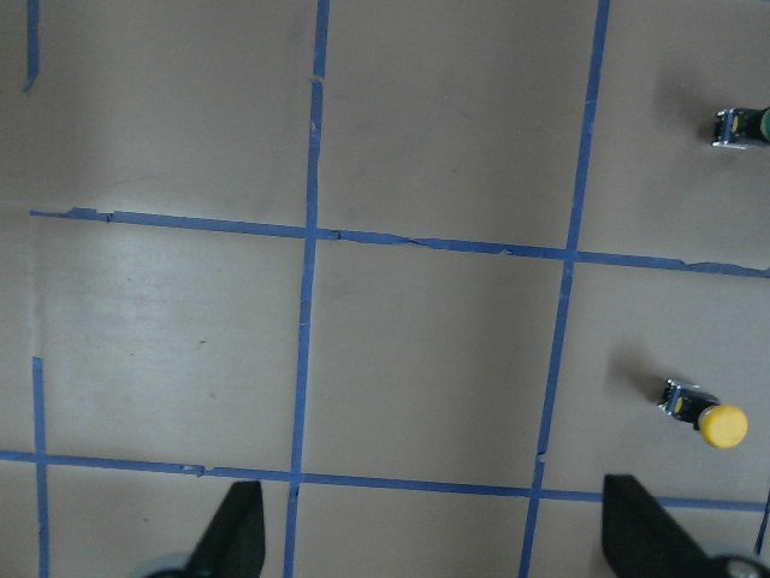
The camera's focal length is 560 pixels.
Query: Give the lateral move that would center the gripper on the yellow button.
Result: Right 10.5 inches
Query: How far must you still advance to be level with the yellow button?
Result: 11.7 inches
